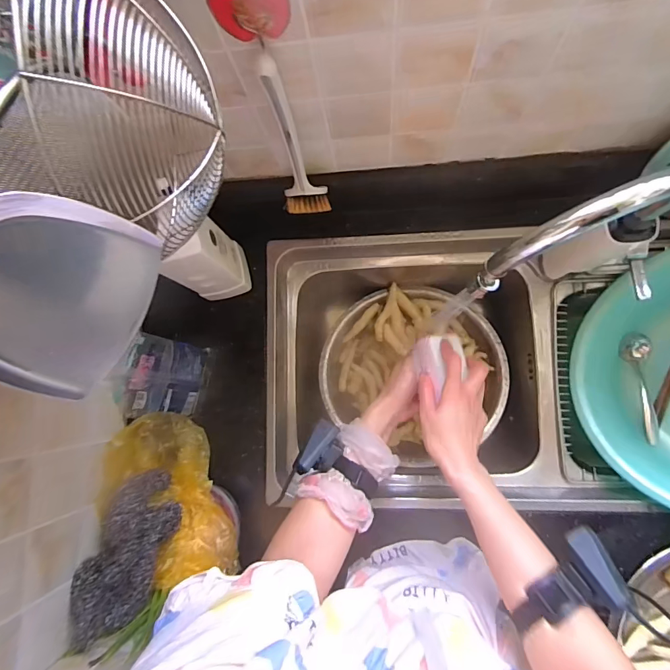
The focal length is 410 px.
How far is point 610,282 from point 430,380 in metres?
0.36

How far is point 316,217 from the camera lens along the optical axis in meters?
0.68

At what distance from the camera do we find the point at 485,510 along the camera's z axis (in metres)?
0.45

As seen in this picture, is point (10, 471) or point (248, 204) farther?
point (248, 204)

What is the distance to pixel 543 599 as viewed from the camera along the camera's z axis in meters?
0.38

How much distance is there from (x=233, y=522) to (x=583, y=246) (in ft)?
2.06

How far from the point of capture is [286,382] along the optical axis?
0.69 meters

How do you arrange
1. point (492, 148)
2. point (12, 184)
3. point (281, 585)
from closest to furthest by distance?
point (12, 184)
point (281, 585)
point (492, 148)

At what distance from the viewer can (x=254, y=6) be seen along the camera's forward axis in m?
0.33

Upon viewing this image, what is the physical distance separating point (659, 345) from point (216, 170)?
2.436 ft

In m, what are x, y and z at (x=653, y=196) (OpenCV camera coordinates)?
(0.259, -0.112, 0.336)

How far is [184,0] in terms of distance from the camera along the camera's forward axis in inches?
12.57

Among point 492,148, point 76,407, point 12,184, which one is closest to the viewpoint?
point 12,184

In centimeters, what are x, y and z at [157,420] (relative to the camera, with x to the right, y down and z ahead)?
(-22.7, 11.0, 53.0)

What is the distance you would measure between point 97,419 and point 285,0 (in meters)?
0.49

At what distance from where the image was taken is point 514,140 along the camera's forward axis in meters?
0.52

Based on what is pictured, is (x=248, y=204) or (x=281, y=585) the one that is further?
(x=248, y=204)

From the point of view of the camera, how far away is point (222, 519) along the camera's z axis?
574mm

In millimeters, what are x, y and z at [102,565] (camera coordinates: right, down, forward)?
(-274, 272, 487)

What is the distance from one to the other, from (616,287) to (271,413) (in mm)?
584

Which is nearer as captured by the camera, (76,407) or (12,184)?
(12,184)

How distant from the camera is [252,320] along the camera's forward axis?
672mm

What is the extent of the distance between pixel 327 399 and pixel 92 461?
0.40 meters
